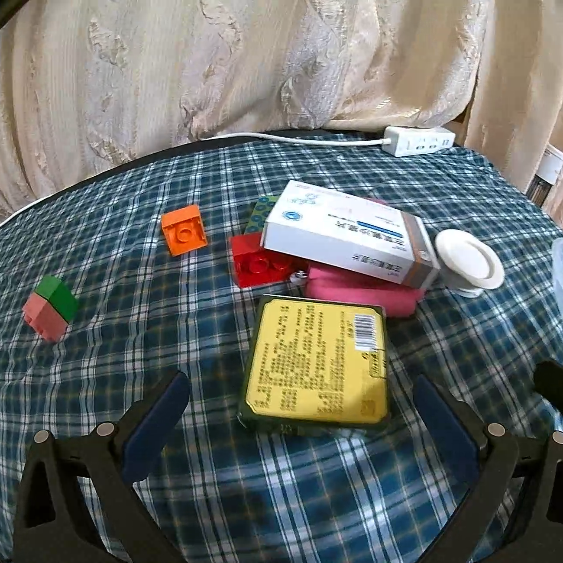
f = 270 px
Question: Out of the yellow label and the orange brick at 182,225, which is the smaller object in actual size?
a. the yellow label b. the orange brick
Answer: b

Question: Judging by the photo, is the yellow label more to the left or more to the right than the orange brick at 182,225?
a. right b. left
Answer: a

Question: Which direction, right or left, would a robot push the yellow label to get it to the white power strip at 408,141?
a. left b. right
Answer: b

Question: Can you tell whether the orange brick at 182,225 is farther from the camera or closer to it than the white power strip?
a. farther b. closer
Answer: b

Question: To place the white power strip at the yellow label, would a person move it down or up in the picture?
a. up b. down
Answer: b

